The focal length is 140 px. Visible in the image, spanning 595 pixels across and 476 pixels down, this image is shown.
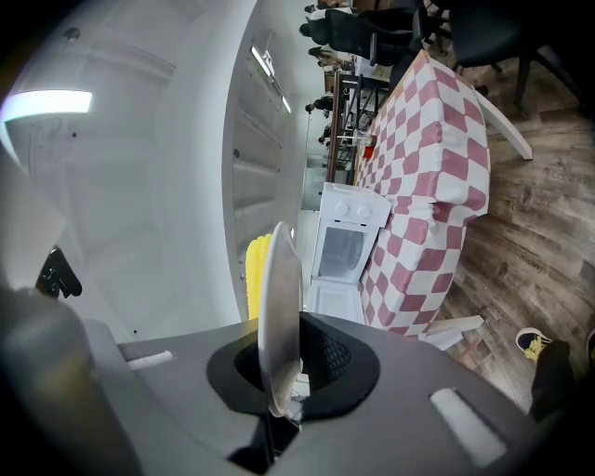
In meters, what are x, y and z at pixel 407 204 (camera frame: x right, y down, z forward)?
(0.333, -0.112, 0.351)

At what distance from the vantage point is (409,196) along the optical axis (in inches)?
13.41

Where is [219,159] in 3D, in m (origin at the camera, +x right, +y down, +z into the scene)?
(-0.875, -0.930, 1.347)

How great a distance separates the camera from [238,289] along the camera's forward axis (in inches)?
85.27

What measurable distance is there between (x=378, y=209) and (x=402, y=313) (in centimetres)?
35.4

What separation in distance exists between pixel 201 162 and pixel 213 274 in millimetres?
1616

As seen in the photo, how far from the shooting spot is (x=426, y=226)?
0.891ft

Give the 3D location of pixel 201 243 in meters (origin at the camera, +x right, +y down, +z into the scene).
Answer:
(-1.384, 0.028, 1.805)

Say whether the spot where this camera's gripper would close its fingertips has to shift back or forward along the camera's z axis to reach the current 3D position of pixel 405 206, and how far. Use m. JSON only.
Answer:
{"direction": "forward", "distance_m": 0.254}

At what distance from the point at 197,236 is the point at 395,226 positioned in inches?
87.72

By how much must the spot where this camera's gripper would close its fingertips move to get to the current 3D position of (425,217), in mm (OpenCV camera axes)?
(325, -113, 167)

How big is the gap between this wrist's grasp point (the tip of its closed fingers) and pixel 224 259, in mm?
2015

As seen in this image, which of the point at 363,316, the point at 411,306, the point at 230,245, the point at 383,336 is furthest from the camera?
the point at 230,245

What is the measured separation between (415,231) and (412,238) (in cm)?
2.2

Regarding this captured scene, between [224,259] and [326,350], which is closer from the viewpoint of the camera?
[326,350]

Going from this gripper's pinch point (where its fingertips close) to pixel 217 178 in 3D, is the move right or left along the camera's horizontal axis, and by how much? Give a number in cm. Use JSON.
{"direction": "left", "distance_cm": 92.6}

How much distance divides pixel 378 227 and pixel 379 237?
0.05m

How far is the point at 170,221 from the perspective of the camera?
5.802 ft

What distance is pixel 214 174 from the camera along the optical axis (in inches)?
55.91

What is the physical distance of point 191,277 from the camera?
6.923 feet

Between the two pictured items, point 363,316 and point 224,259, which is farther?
point 224,259

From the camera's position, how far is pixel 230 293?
2.07m

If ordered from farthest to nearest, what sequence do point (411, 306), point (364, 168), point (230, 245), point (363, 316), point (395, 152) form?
point (230, 245), point (364, 168), point (363, 316), point (395, 152), point (411, 306)

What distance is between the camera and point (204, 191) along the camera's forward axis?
151.8 centimetres

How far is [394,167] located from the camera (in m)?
0.43

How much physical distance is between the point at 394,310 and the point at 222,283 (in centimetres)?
226.5

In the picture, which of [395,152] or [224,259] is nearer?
[395,152]
